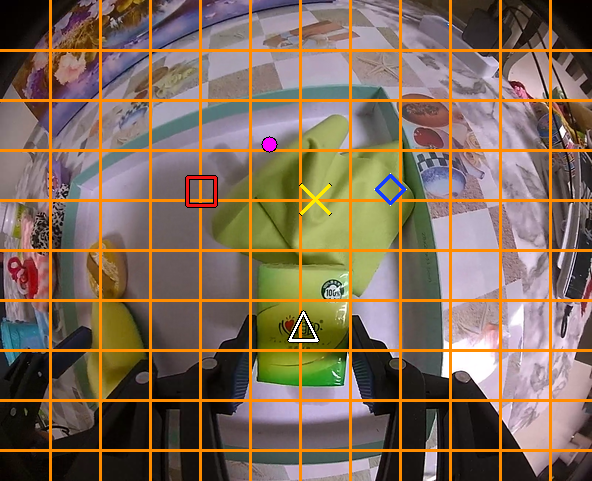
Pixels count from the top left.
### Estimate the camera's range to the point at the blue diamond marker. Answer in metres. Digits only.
0.117

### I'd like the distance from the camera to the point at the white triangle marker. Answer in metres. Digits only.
0.104

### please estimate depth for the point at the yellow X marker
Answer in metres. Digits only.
0.106

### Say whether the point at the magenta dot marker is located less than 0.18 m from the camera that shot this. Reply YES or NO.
YES

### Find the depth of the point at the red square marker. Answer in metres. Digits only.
0.143

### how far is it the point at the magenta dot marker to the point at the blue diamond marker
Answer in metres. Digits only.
0.085

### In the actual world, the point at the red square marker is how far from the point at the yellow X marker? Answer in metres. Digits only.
0.086

